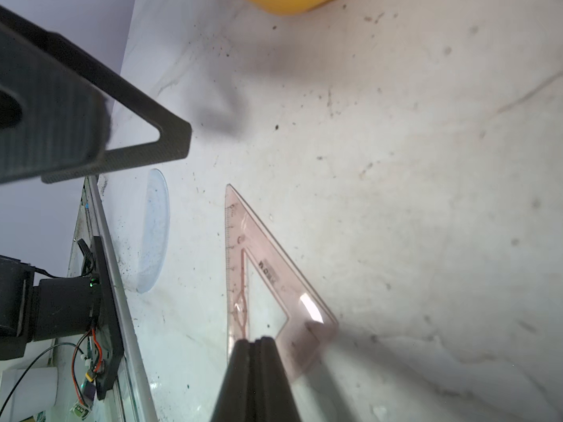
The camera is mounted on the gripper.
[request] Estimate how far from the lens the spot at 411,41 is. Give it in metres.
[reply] 0.084 metres
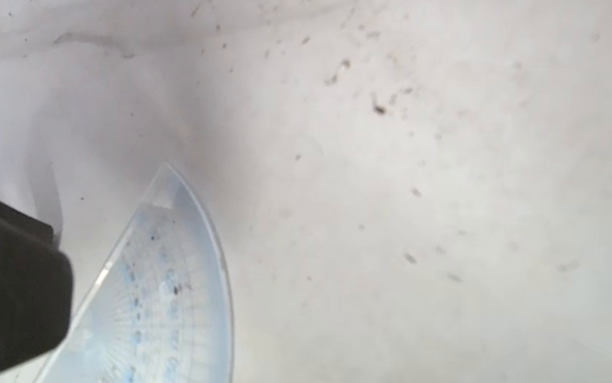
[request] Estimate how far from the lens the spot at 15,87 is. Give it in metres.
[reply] 0.172 metres
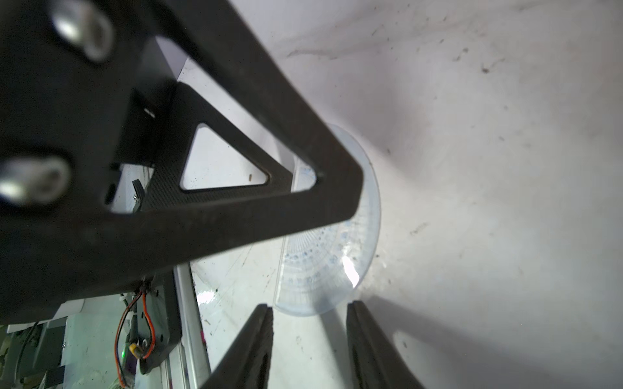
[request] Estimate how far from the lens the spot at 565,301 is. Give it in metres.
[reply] 0.062 metres
